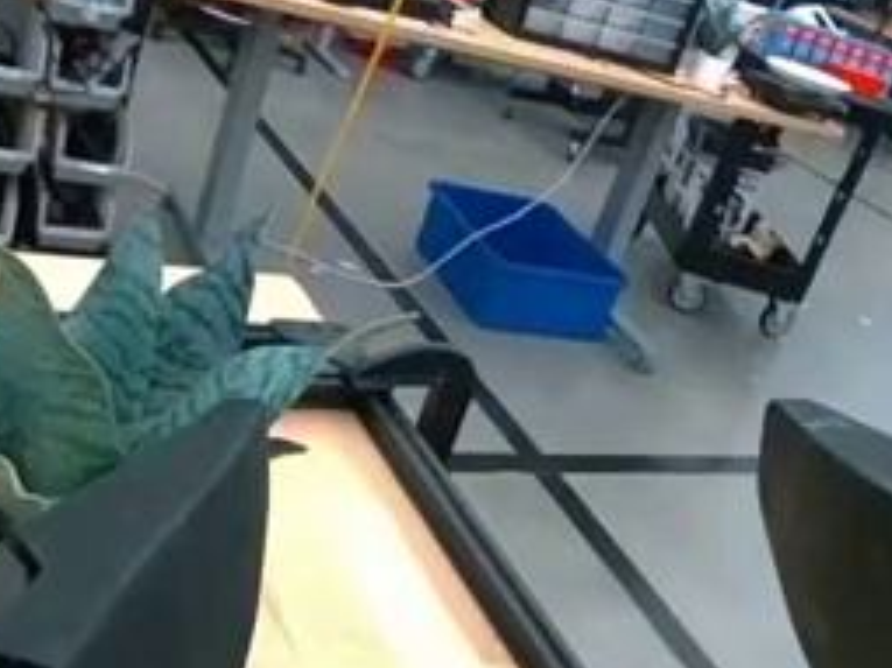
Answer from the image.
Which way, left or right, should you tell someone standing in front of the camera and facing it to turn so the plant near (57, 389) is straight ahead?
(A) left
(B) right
B
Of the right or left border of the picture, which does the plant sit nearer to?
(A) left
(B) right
A
